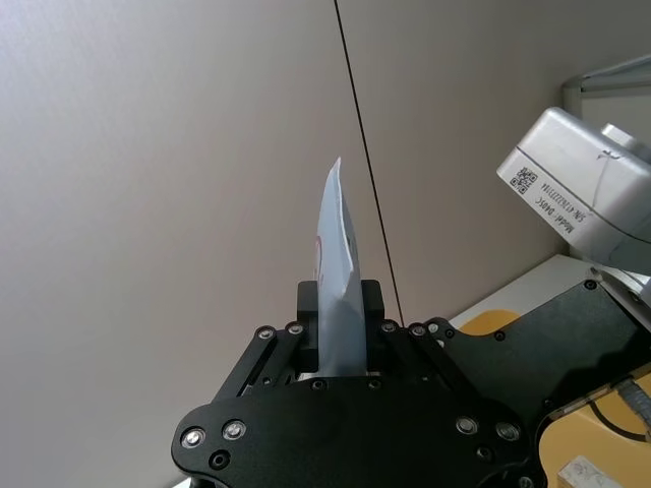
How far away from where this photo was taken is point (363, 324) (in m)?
0.148

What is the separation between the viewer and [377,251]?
0.617m

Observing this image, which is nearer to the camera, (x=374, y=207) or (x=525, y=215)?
(x=374, y=207)

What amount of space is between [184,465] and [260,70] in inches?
17.15

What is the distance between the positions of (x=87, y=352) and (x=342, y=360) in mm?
399

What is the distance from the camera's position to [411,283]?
0.678m

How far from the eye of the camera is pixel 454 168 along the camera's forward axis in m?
0.636

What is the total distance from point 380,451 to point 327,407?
0.064ft

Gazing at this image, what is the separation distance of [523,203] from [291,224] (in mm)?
480

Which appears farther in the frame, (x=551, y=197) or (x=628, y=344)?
(x=628, y=344)

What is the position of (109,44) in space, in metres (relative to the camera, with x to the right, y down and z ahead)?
(-0.206, -0.193, 0.379)

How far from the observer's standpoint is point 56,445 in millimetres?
445

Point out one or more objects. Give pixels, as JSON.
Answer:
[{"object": "pale squeeze tube", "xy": [338, 255]}]

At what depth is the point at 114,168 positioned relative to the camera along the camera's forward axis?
1.335ft

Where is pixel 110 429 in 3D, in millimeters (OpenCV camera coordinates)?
(-254, 219, 470)

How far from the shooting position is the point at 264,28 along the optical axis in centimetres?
44.3

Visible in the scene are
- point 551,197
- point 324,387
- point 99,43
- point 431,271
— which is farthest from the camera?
point 431,271

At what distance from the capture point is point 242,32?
17.04 inches
